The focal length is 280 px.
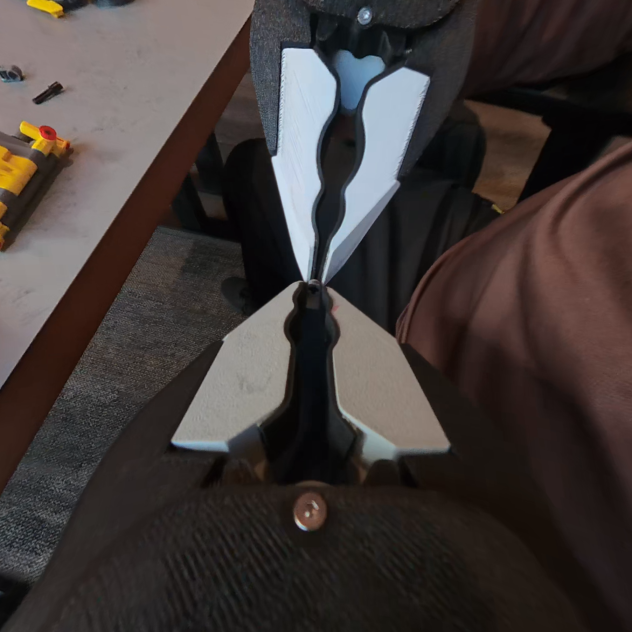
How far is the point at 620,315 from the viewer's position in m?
0.111

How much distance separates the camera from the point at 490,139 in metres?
1.251

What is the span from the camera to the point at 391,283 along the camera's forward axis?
256 millimetres

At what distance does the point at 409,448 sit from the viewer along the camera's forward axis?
6.4 cm

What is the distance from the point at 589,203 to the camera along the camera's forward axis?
0.469 feet

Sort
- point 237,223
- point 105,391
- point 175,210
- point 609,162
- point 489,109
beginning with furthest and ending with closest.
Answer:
point 489,109, point 175,210, point 105,391, point 237,223, point 609,162

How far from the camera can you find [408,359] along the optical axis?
8.8 centimetres

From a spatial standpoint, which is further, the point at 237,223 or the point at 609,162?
the point at 237,223

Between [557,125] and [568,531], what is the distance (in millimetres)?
330

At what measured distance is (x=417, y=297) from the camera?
0.229m

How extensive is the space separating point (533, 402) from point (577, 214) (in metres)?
0.097

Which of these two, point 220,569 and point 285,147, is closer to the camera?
point 220,569

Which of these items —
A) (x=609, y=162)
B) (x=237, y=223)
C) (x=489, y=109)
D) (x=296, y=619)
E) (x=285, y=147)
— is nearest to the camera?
(x=296, y=619)

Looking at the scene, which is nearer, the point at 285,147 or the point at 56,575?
the point at 56,575

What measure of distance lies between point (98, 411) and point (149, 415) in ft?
2.936

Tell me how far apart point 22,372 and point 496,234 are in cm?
28.3

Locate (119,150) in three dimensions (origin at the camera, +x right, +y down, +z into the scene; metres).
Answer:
(-0.133, -0.113, 0.189)

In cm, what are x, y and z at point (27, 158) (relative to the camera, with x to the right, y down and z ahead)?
(-16.7, -9.1, 16.1)

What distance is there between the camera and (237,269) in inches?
37.06

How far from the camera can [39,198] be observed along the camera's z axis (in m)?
0.169

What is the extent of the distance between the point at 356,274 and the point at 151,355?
77.0cm

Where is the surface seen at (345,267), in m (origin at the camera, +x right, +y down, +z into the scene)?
(0.028, -0.047, 0.268)

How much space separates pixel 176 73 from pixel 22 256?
0.186m
